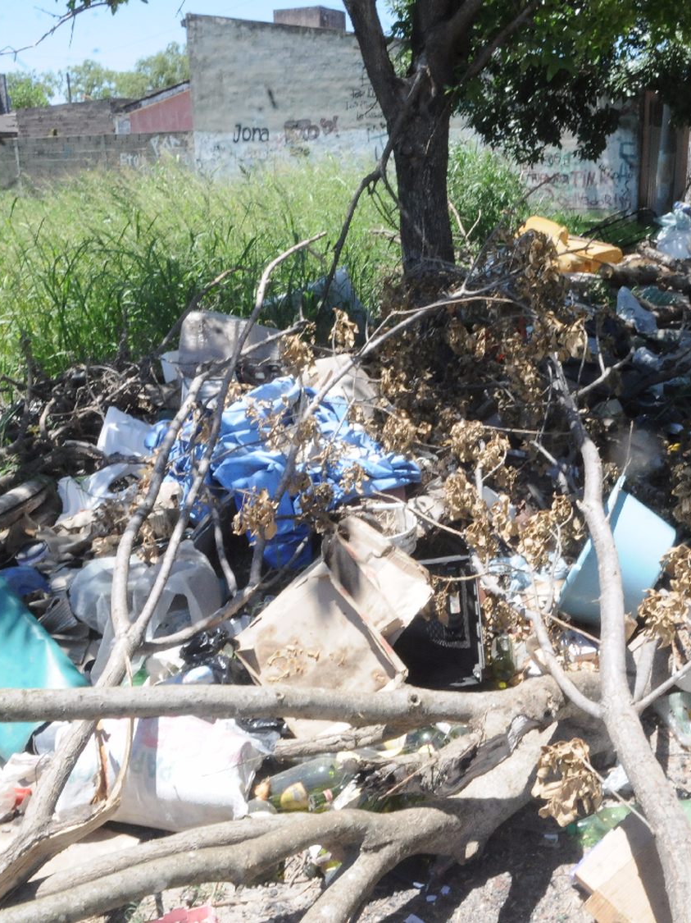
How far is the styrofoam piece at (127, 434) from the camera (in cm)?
411.3
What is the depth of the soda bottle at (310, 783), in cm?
264.3
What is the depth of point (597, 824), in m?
2.547
